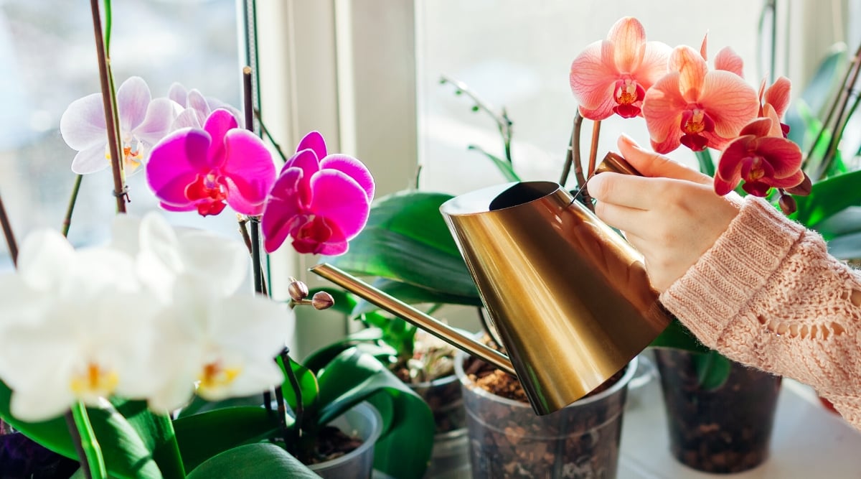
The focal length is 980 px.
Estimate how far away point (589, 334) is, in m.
0.711
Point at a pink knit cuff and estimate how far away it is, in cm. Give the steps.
Pixel: (732, 271)
Opposite edges: (684, 324), (780, 214)
Apparent size = sqrt((780 - 684)^2 + (324 - 214)^2) = 146 px
Physical size: about 11.1 cm
Depth = focal length * physical size / apparent size = 980 * 11.1 / 146 = 74.5 cm
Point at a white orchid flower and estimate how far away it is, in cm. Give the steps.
Pixel: (218, 344)
Opposite edges: (156, 368), (292, 314)
Apparent size = sqrt((292 - 156)^2 + (368 - 314)^2) = 146 px
Physical size: about 7.8 cm
Depth = focal length * physical size / apparent size = 980 * 7.8 / 146 = 52.4 cm
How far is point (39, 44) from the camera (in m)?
1.028
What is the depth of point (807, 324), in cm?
75.0
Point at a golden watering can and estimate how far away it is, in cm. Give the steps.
Pixel: (543, 288)
Opposite edges: (318, 264), (654, 337)
Apparent size = sqrt((654 - 318)^2 + (337 - 264)^2) = 344 px
Physical size: about 25.2 cm
Depth = focal length * physical size / apparent size = 980 * 25.2 / 344 = 71.8 cm
